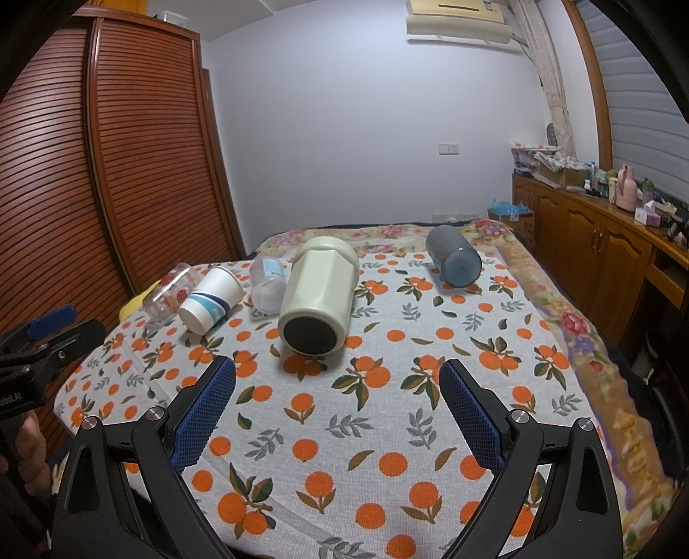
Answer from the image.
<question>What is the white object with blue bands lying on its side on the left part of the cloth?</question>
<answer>It is a cup, which looks like a paper one.</answer>
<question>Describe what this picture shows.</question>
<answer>A black gripper with blue pads reaches toward several cups and bottles lying on a cloth printed with orange fruit and leaves, in a room with a slatted wooden wardrobe and a wooden cabinet.</answer>
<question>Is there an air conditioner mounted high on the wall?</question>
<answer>Yes, there is an air conditioner high on the back wall.</answer>
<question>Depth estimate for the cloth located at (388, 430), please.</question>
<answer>0.19 metres</answer>
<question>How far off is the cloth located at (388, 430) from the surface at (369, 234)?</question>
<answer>1.27 metres</answer>
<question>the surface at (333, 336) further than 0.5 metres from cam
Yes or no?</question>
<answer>No</answer>
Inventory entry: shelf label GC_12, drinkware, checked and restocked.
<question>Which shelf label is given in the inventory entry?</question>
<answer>The shelf label is GC_12.</answer>
